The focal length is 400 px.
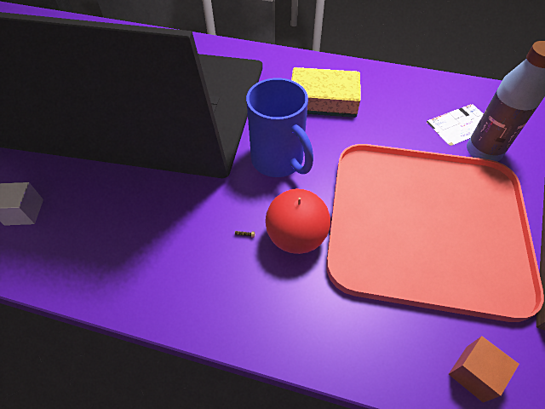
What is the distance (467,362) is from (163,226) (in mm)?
350

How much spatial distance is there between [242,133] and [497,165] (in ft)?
1.125

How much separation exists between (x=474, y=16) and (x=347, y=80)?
166.0 cm

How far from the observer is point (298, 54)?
2.207 feet

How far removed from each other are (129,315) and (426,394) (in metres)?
0.304

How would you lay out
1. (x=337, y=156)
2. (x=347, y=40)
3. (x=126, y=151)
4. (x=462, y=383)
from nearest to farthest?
(x=462, y=383) → (x=126, y=151) → (x=337, y=156) → (x=347, y=40)

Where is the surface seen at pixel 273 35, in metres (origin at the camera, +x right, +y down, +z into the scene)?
(0.005, -0.699, 1.646)

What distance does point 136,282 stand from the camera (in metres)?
0.439

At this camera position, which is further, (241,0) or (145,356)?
(241,0)

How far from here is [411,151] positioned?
529 mm

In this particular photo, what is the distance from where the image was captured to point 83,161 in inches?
21.29

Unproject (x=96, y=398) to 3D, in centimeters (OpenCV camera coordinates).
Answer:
(-41.4, 45.6, 93.7)

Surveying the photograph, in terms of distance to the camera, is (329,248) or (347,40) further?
(347,40)

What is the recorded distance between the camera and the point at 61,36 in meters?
0.339

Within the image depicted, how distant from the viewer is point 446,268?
0.442m

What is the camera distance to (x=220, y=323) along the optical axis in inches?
16.24

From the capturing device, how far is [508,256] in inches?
17.72

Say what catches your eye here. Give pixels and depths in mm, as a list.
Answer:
- card (456, 124): 574 mm
- tray (433, 233): 468 mm
- laptop (121, 95): 398 mm
- cube (484, 370): 351 mm
